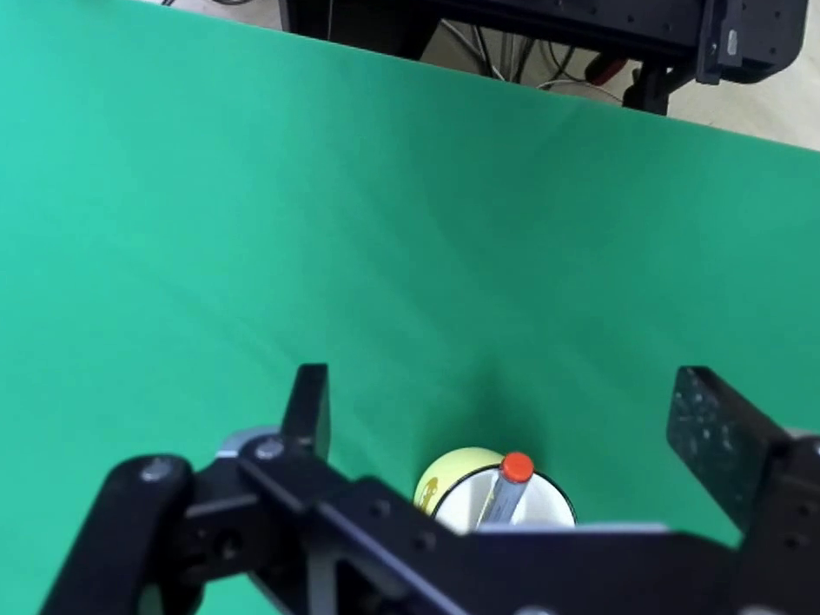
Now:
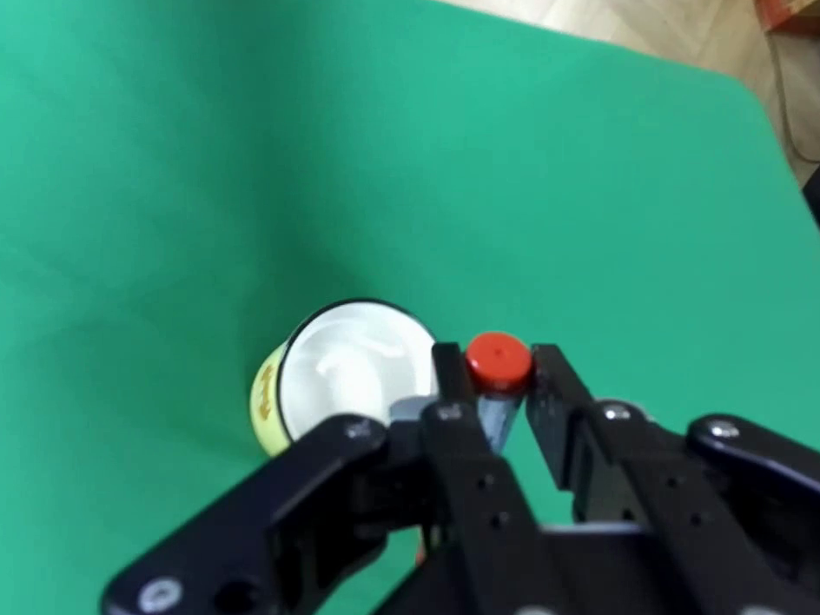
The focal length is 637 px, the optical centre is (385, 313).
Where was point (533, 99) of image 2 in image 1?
[775, 240]
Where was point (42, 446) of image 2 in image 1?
hidden
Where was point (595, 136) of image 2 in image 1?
out of view
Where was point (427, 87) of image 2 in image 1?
[658, 226]
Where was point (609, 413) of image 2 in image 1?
on the gripper
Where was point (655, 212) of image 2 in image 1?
out of view
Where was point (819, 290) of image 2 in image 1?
out of view
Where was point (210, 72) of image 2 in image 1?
[455, 212]
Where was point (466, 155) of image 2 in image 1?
[682, 298]
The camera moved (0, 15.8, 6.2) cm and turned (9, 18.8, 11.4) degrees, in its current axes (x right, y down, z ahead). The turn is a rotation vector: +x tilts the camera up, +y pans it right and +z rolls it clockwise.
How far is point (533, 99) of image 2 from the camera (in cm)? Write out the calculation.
Match in image 1: (775, 240)
Lens distortion: small
With the camera's turn undone = (775, 240) rotated by (-9, -18.8, -11.4) degrees = (517, 297)
Parallax in y = 297 - 99 = 198 px
Pixels from centre = 297 - 313 = -16 px
Depth = (focal length * move down - pixels from centre * move ahead) / parallax = (637 * 15.8 - (-16) * 6.2) / 198 = (10064.6 - (-99.2)) / 198 = 10163.8 / 198 = 51.3 cm
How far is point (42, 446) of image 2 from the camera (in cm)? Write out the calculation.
Match in image 1: hidden, so can't triangulate
Depth by eye: about 32.0 cm
